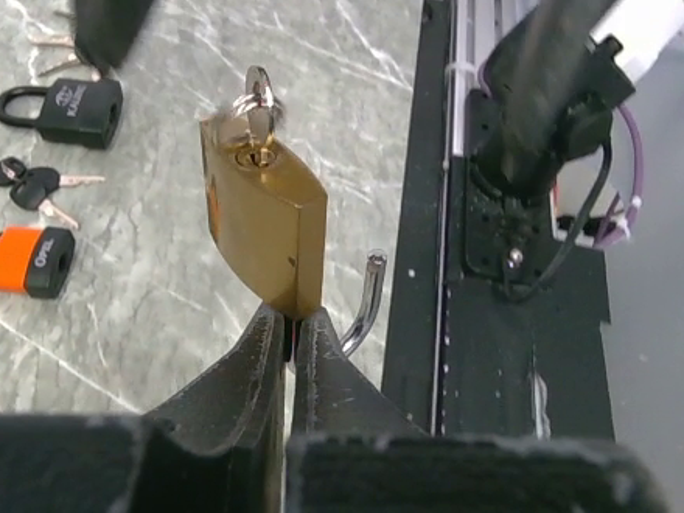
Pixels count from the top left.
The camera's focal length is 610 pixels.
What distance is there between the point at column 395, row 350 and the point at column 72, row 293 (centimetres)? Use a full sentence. The vector from the point at column 395, row 350 to the point at column 72, row 293 has a length of 21.3 centimeters.
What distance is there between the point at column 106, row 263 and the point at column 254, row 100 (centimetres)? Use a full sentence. The vector from the point at column 106, row 263 to the point at column 254, row 100 has a length of 31.5 centimeters.
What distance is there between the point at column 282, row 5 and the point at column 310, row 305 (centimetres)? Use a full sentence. The vector from the point at column 282, row 5 to the point at column 310, row 305 has a length of 51.8 centimeters.
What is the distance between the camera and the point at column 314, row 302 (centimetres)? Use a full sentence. Measured from the camera, the point at column 314, row 302 is 13.5 centimeters away.
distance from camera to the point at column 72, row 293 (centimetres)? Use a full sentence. The z-distance from the camera to the point at column 72, row 293 is 38.5 centimeters.
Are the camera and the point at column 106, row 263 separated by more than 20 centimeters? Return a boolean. true
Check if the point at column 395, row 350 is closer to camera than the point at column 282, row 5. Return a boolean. true
